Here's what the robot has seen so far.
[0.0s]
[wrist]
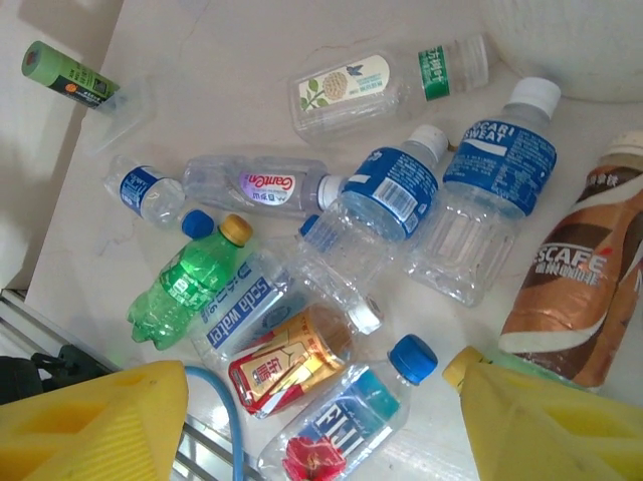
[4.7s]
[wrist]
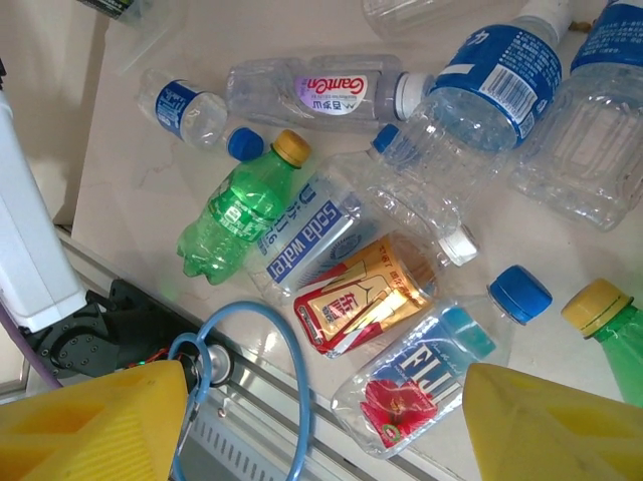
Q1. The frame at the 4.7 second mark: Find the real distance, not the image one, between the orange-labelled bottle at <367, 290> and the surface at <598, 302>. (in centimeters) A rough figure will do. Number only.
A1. 13

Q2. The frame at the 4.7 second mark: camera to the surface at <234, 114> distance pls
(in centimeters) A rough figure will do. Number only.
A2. 38

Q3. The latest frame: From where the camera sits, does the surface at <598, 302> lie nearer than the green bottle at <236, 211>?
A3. yes

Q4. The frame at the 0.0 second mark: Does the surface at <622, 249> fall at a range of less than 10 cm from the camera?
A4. no

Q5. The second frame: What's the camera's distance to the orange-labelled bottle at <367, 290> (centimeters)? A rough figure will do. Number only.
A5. 26

